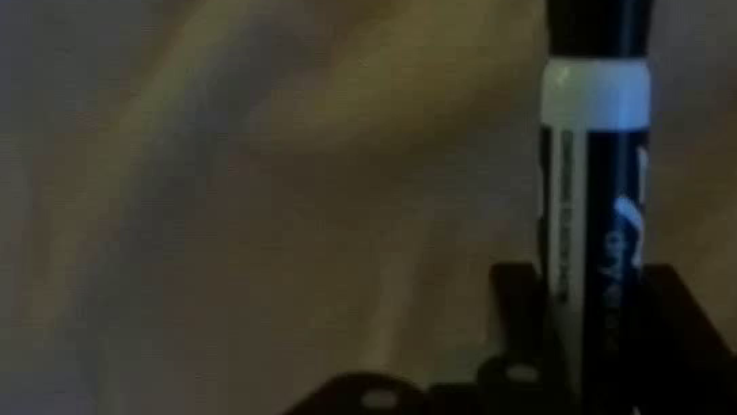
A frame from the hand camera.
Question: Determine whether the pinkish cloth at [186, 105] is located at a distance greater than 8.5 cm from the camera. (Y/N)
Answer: Y

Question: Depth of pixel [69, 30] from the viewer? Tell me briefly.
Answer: That's 20.7 cm.

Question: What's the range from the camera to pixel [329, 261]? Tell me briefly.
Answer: Around 20.2 cm.

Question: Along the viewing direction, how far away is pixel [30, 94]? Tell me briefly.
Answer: Estimated at 21.3 cm.

